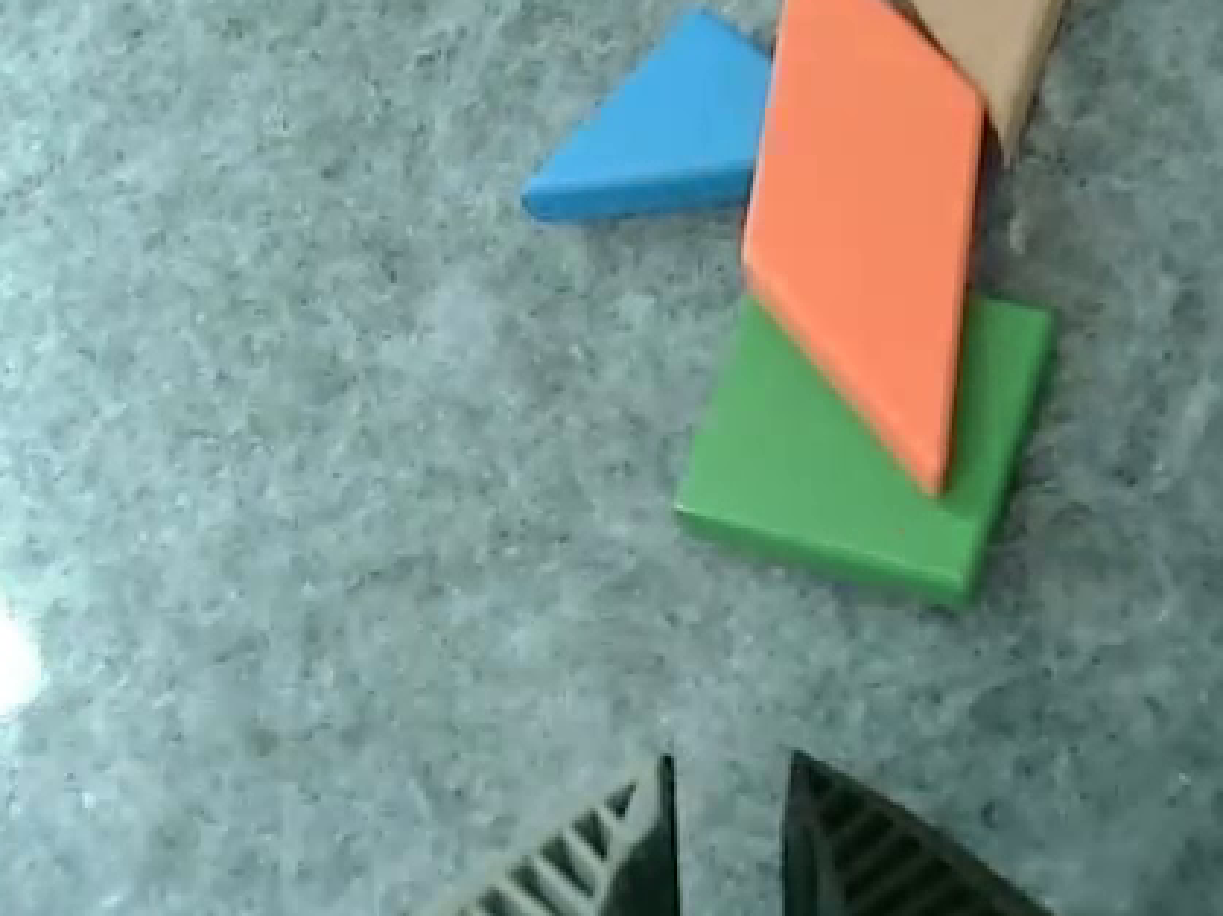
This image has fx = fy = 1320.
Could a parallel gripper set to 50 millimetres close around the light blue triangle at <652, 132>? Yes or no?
yes
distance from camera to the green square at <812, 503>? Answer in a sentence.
It's about 139 millimetres away.
